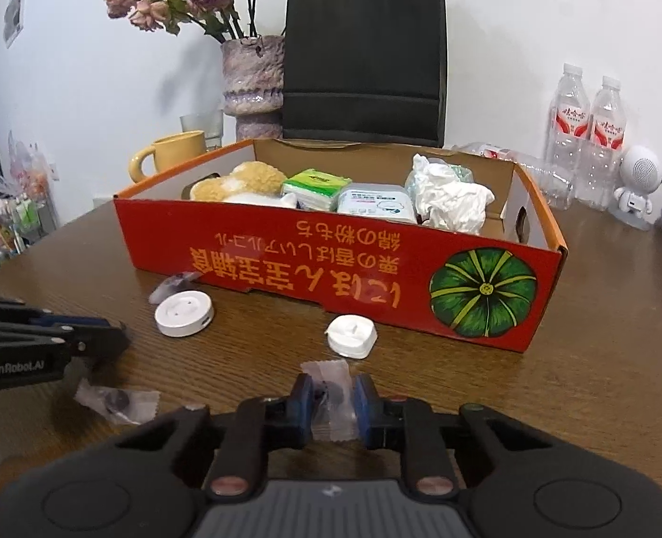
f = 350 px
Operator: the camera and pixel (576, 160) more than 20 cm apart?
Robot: Yes
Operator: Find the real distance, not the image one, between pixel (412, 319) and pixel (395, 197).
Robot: 13 cm
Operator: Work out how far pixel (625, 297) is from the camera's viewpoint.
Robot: 24 cm
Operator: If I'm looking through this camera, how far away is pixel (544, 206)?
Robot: 21 cm
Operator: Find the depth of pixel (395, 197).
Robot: 29 cm
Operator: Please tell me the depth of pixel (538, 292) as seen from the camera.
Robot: 16 cm
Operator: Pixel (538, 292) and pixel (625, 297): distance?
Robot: 18 cm
